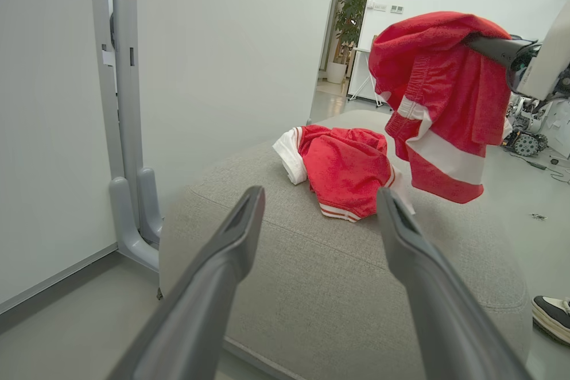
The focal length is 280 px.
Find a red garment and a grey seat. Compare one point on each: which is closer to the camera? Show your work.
Red garment: pixel (441, 84), depth ~ 29.6 cm
Grey seat: pixel (321, 328), depth ~ 35.2 cm
Comparison: 29.6 < 35.2
Closer to the camera: red garment
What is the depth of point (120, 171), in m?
0.592
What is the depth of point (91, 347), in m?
0.481
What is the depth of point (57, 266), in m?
0.520
